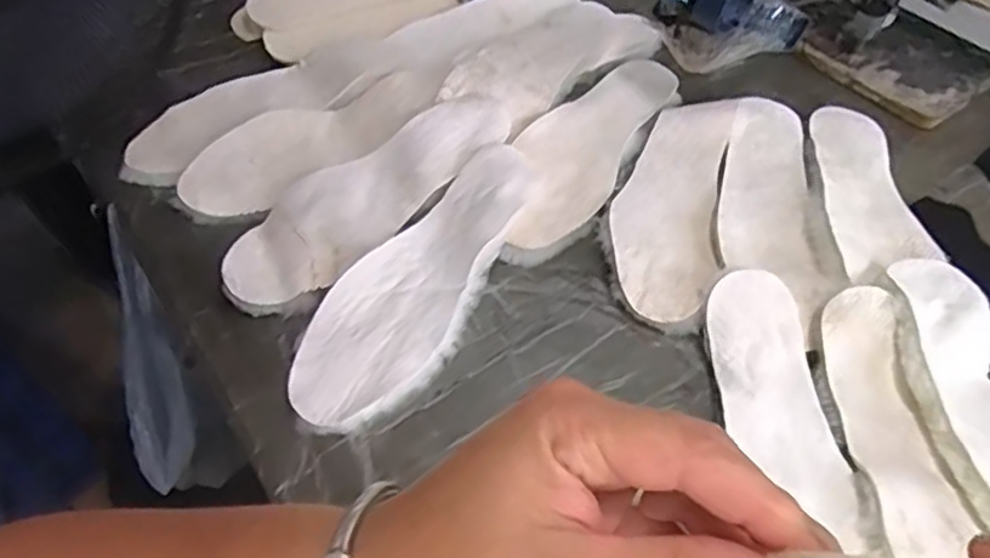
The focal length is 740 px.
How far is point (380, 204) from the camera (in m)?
0.610
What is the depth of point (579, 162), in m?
0.668
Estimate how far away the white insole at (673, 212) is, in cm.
63.3
